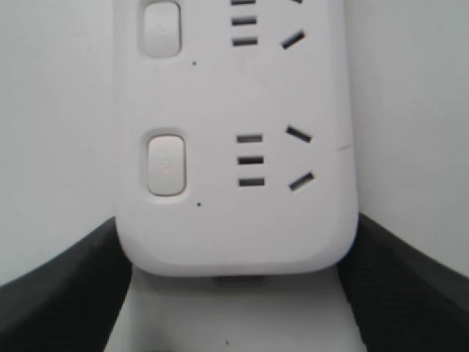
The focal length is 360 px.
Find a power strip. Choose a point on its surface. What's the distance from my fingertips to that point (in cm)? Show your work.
Where the fingertips would meet: pixel (238, 255), depth ≈ 12.0 cm
Power strip: pixel (237, 165), depth ≈ 9.7 cm
Forward = object depth - fingertip depth = 9.7 - 12.0 = -2.3 cm
Right of the fingertips ≈ -0.1 cm
Down from the fingertips ≈ -3.0 cm
Straight-line distance = sqrt(forward^2 + right^2 + down^2) = sqrt((-2.3)^2 + (-0.1)^2 + (-3.0)^2) = 3.8 cm
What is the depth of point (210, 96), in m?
0.100
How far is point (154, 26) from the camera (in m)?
0.104
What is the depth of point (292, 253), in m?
0.094
